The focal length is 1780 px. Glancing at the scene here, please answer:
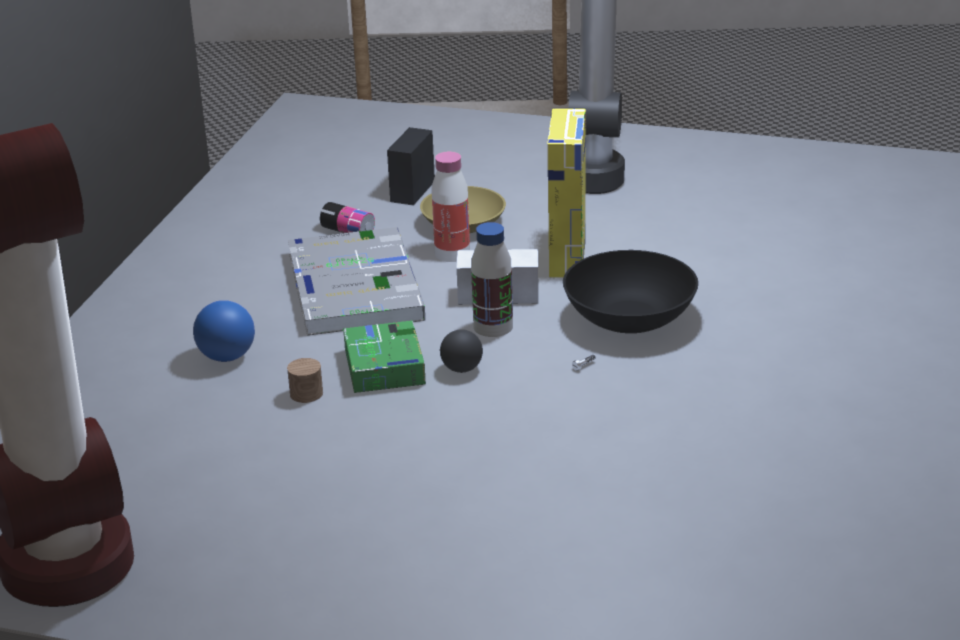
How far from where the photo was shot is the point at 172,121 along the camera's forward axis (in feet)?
8.36

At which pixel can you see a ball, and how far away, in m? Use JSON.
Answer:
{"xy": [223, 331], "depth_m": 1.896}

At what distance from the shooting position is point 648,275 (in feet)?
6.65

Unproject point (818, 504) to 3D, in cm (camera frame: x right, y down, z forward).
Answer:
(32.0, 17.5, 168.2)

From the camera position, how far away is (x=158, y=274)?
2.11 metres

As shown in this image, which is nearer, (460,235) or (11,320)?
(11,320)

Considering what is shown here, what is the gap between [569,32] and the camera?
16.439 feet

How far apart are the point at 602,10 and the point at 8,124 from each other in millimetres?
731

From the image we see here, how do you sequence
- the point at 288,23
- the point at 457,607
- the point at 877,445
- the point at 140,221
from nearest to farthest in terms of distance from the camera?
1. the point at 457,607
2. the point at 877,445
3. the point at 140,221
4. the point at 288,23

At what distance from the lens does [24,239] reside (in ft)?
4.60

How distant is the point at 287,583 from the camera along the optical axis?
5.267 feet

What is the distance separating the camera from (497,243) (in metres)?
1.92

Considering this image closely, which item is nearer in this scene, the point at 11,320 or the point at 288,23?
the point at 11,320

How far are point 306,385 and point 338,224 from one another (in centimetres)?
37.0

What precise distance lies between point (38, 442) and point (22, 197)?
0.24m

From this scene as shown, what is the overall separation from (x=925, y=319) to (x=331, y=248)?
2.266 ft

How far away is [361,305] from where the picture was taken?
199.5 cm

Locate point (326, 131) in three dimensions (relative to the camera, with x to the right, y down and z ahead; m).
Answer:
(-0.212, -0.260, 2.453)
